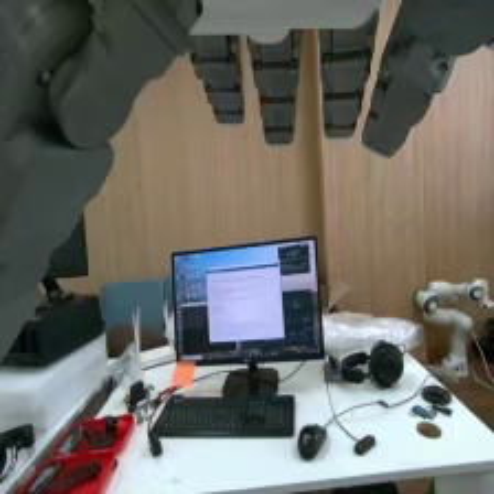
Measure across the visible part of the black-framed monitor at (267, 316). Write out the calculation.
Real span: about 52.9 cm
Endpoints: (175, 323), (320, 313)
Apparent span = sqrt((320 - 175)^2 + (323 - 313)^2) = 145 px
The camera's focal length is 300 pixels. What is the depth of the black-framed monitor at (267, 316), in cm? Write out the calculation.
Distance from the camera = focal length * real span / apparent span = 300 * 52.9 / 145 = 109.4 cm
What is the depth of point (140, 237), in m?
2.679
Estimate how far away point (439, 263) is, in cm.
260.9
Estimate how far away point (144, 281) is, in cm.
253.3
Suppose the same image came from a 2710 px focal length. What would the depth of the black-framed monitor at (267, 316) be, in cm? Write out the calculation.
Distance from the camera = focal length * real span / apparent span = 2710 * 52.9 / 145 = 988.7 cm
